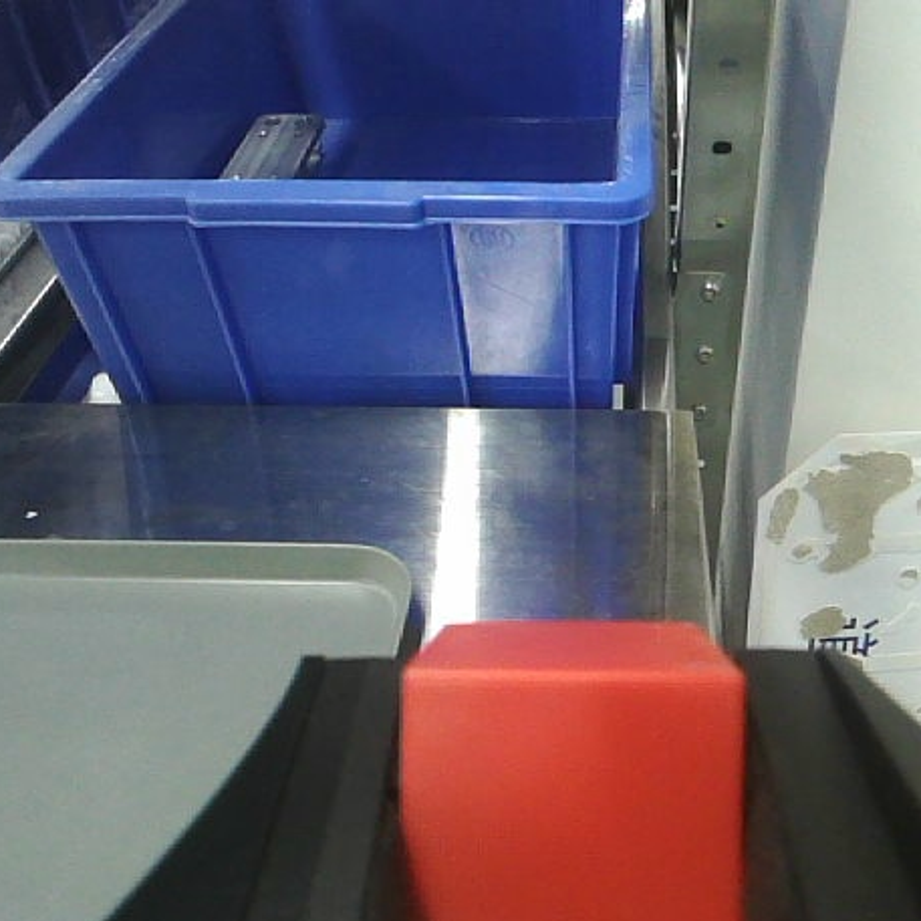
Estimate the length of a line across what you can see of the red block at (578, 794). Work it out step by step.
Physical span ≈ 3.2 cm
Edges: (402, 794), (742, 794)
Span in the image = 742 − 402 = 340 px
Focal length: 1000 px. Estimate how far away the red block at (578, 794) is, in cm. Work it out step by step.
Depth = focal length × physical span / span in the image = 1000 × 3.2 / 340 = 9.4 cm
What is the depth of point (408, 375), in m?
0.595
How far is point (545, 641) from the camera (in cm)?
10.3
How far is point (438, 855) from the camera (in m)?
0.093
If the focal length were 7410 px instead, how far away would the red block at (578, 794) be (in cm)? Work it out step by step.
Depth = focal length × physical span / span in the image = 7410 × 3.2 / 340 = 69.7 cm
